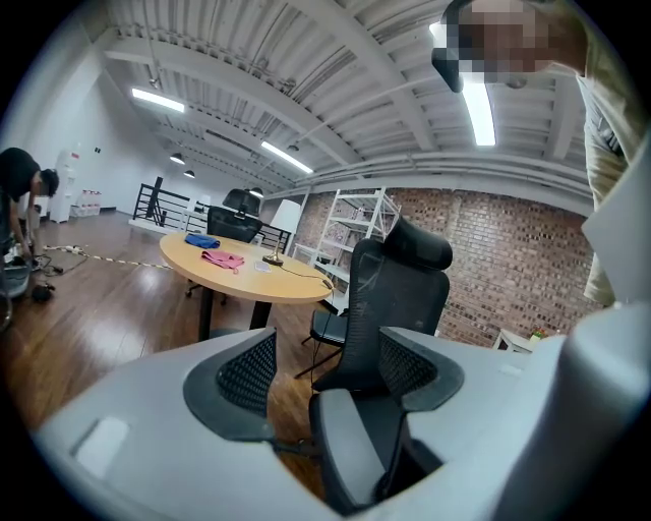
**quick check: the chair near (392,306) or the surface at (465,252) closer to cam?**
chair near (392,306)

